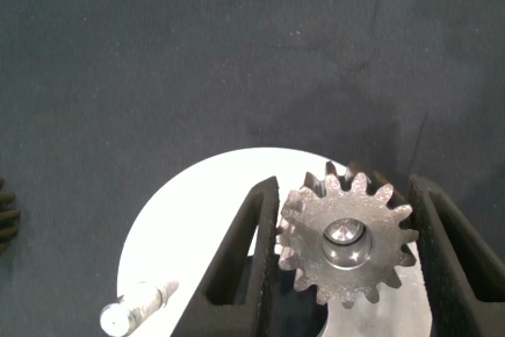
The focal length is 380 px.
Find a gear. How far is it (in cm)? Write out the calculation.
Position in the image: (341, 238)
Edge pixels: (341, 302), (354, 164)
Size in pixels = √((354 - 341)² + (302 - 164)²) = 139 px
Real size ≈ 4.1 cm
Depth = focal length × real size / size in pixels = 380 × 4.1 / 139 = 11.2 cm
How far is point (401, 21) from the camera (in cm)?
14.5
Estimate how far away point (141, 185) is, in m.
0.165
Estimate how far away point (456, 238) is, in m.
0.095
